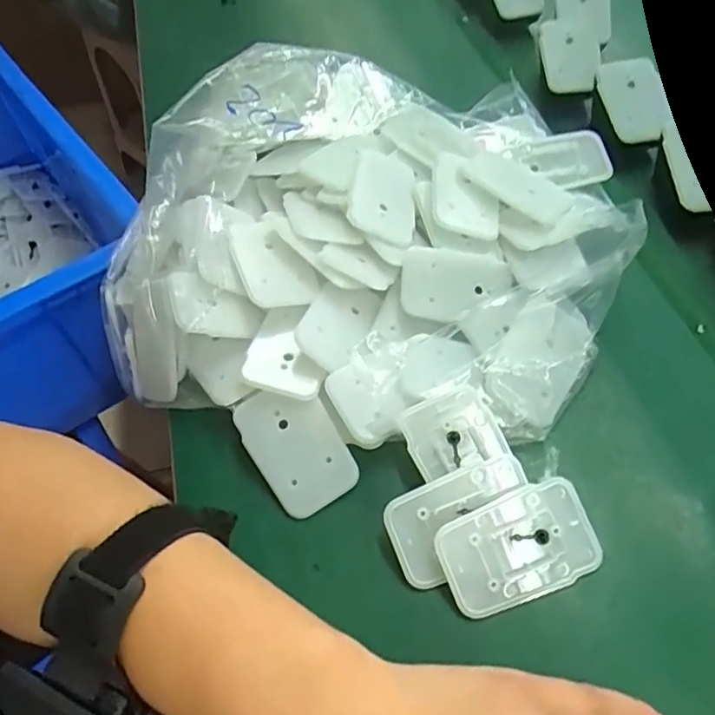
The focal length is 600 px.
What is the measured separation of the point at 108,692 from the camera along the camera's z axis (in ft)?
0.738

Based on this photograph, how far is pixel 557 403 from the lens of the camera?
12.25 inches

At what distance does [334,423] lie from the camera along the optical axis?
0.310 m

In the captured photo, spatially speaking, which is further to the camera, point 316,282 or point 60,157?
point 60,157

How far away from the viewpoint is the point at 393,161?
373mm

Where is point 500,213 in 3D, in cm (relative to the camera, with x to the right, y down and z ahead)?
(8.6, -8.6, 36.0)

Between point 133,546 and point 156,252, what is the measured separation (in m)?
0.179

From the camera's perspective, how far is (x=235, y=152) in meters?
0.388

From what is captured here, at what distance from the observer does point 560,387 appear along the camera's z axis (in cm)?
31.2

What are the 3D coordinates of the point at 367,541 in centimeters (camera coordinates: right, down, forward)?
(0.5, 8.8, 28.6)

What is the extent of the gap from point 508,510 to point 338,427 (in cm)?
9.3

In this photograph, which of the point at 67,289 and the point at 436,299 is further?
the point at 67,289

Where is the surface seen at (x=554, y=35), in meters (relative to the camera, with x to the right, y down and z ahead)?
(0.147, -0.240, 0.447)

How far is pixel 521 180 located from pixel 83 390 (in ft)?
1.178

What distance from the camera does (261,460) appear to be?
31.0cm

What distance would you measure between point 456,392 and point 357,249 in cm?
10.1

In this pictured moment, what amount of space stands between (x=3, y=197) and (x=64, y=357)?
25.9 centimetres

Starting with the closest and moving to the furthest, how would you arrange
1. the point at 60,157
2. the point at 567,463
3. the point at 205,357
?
the point at 567,463
the point at 205,357
the point at 60,157

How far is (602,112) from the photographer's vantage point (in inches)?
16.13

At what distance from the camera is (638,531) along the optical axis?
0.274 meters

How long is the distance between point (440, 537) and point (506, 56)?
0.433m

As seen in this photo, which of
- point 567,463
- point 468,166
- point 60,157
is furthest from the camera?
point 60,157

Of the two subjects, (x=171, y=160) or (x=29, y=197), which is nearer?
(x=171, y=160)
